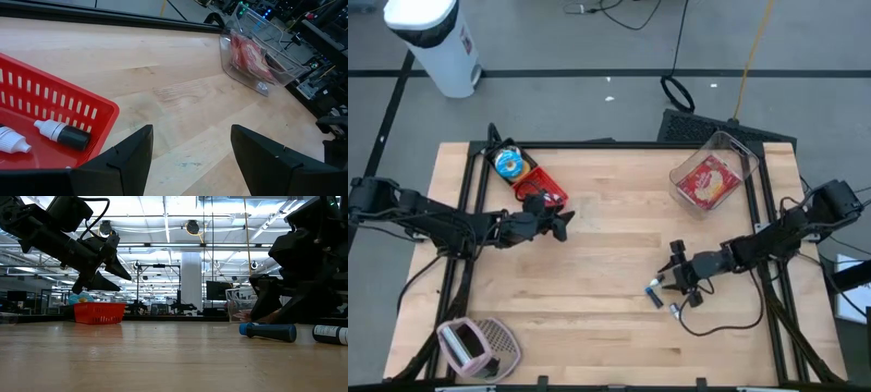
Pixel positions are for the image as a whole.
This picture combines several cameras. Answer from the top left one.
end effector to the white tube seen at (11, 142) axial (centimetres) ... 1.9
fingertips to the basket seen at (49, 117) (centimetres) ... 14.1
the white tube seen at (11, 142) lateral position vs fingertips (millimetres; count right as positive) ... -138
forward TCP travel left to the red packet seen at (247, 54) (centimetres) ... 35.7
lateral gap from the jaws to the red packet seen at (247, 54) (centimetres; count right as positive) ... 17.0
